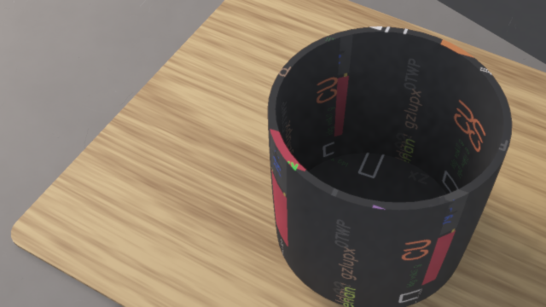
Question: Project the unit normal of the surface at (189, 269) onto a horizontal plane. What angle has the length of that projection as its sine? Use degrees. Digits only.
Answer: 0

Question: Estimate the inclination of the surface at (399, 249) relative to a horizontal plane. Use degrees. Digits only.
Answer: 89

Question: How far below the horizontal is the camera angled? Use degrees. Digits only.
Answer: 52

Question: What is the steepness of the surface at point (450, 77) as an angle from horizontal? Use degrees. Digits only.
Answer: 89

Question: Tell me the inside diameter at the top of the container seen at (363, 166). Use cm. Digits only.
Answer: 10

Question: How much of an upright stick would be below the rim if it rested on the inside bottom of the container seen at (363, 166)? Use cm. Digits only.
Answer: 10

